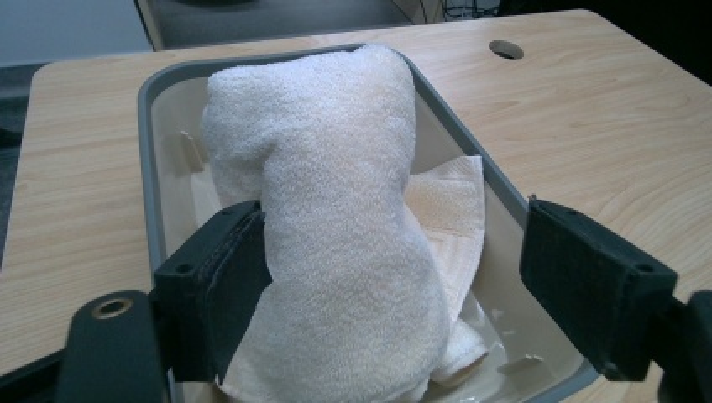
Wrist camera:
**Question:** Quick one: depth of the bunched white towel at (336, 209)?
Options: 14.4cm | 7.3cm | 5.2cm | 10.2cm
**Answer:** 14.4cm

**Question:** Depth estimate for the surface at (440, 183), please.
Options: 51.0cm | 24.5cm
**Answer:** 24.5cm

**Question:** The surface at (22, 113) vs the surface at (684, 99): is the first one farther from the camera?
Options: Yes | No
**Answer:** Yes

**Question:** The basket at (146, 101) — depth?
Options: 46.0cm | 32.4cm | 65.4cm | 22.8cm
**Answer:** 22.8cm

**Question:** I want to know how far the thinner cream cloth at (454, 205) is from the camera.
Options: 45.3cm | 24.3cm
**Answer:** 24.3cm

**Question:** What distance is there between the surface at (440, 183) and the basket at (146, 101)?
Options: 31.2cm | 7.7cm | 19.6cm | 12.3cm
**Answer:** 19.6cm

